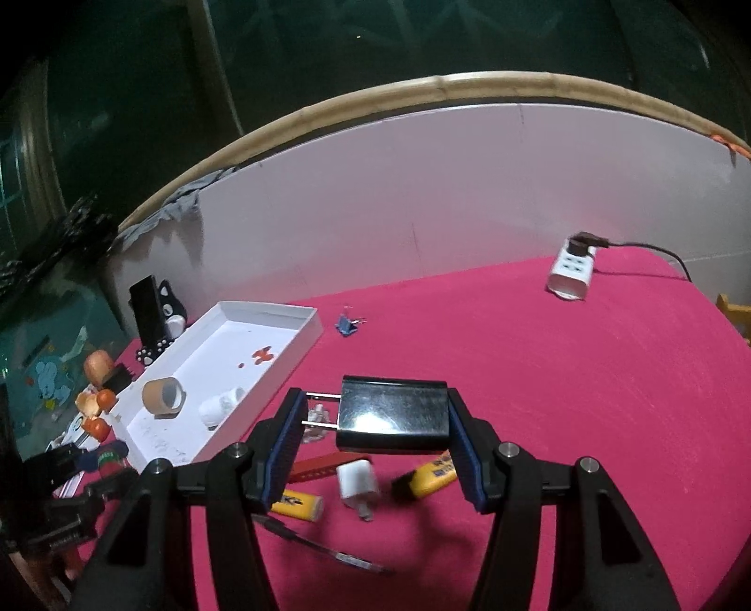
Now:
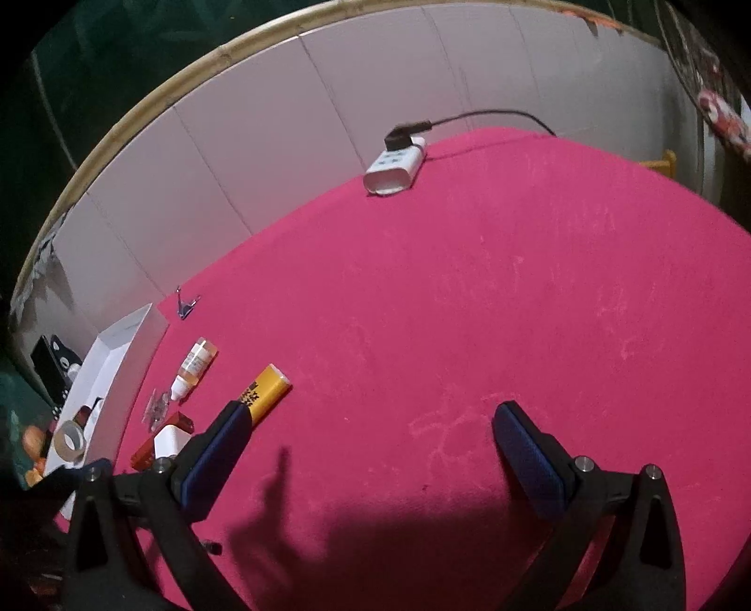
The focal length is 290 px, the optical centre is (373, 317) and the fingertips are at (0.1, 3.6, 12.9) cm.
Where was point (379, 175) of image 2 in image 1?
[563, 279]
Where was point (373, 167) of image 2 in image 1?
[559, 268]
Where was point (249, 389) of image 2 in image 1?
[442, 461]
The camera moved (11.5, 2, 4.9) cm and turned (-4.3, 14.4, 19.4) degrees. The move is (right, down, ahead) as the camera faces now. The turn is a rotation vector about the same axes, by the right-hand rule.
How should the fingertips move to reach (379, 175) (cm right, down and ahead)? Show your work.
In image 1: (563, 279)
Lens distortion: too large to triangulate
Estimated depth ≈ 29.2 cm
Right of the camera ≈ 0.7 cm
Down from the camera ≈ -15.6 cm
Offset = (right, down, depth) − fingertips = (0.7, -15.6, 29.2) − (0.1, 3.6, 12.9) = (0.6, -19.2, 16.3) cm
Between the fingers? no
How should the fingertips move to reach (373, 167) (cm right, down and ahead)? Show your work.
In image 1: (559, 268)
Lens distortion: too large to triangulate
Estimated depth ≈ 29.9 cm
Right of the camera ≈ 0.1 cm
Down from the camera ≈ -17.0 cm
Offset = (right, down, depth) − fingertips = (0.1, -17.0, 29.9) − (0.1, 3.6, 12.9) = (0.0, -20.6, 17.0) cm
Between the fingers? no
